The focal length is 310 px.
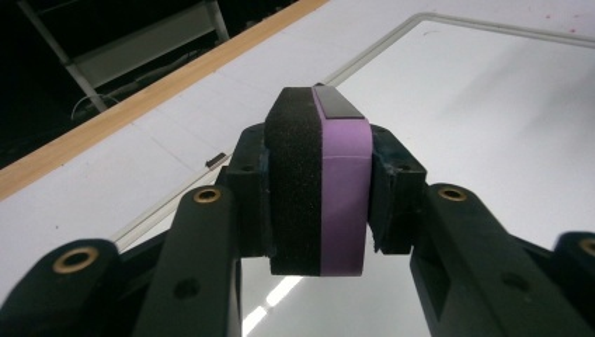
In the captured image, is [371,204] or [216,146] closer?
[371,204]

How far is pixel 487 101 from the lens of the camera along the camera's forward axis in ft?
0.860

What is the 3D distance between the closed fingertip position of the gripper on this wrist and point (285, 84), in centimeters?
25.3

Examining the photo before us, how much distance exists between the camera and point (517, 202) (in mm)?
192

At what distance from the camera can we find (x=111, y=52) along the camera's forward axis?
138.9 centimetres

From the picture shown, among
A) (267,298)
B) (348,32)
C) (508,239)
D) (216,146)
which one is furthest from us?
(348,32)

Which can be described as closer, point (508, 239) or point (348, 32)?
point (508, 239)

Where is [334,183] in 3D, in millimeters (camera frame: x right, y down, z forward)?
(11, 4, 92)

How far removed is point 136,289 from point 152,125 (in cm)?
30.3

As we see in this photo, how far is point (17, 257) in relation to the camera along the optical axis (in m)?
0.235

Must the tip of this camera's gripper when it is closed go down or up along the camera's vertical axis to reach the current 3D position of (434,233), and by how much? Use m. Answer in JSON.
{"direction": "down", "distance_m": 0.020}

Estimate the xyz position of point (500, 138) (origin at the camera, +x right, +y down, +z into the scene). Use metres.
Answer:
(0.155, -0.024, 0.232)

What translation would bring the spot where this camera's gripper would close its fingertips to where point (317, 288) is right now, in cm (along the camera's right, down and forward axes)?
(0.7, 7.4, 6.9)

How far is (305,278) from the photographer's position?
0.182 meters

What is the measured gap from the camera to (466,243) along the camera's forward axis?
0.061m

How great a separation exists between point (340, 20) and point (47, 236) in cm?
42.3

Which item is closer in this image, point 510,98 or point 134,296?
point 134,296

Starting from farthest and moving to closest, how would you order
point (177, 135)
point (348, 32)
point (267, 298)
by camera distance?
point (348, 32)
point (177, 135)
point (267, 298)

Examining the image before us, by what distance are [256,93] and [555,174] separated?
0.897 feet

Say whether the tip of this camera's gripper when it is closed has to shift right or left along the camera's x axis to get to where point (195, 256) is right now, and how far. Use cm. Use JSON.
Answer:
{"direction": "left", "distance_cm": 2.4}

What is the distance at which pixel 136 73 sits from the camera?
151.2cm

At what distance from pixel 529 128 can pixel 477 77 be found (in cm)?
7.6

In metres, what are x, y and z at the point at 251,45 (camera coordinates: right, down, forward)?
(-0.070, -0.188, 0.464)

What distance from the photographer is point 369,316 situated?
0.162 metres

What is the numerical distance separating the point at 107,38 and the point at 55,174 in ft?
4.442

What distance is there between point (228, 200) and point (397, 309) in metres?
0.129

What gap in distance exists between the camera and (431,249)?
7.5 centimetres
